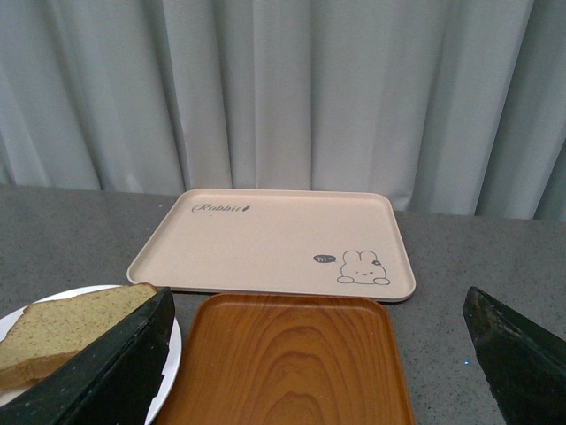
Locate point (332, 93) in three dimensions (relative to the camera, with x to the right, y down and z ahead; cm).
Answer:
(7.8, -19.5, 55.7)

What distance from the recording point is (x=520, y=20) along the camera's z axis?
1.502 feet

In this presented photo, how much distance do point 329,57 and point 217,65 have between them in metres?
0.174

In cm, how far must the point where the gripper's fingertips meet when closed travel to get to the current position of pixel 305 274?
38.1

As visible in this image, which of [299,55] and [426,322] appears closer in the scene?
[426,322]

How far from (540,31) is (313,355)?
0.528 m

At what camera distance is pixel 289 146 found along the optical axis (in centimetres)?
60.0

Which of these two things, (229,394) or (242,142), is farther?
(242,142)

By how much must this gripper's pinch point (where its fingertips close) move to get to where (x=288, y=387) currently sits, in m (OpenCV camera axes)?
(-0.003, 0.142, 0.237)

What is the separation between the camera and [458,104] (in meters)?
0.537

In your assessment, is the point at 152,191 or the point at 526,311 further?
the point at 152,191

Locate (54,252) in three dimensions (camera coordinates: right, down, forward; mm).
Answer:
(-351, 56, 534)

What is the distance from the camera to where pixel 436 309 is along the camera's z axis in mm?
421

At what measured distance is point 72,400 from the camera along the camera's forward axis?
2.50 inches

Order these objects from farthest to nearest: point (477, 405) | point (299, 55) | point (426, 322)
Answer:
point (299, 55), point (426, 322), point (477, 405)

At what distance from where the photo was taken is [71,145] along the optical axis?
666 millimetres

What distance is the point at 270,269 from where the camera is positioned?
1.600ft

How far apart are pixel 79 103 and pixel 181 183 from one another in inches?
9.17

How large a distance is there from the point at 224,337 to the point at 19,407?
34.1cm

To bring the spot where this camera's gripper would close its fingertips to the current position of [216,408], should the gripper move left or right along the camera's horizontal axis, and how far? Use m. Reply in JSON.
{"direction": "left", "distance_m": 0.070}

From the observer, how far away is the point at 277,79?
0.537m

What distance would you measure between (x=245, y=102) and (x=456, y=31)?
13.02 inches

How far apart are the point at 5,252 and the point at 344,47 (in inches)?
23.63

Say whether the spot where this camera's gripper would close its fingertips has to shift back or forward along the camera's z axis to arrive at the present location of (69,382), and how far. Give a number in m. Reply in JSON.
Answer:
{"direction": "back", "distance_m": 0.033}

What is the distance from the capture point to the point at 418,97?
53.7 centimetres

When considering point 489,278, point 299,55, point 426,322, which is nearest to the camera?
point 426,322

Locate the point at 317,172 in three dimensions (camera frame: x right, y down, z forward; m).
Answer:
(0.062, -0.080, 0.636)
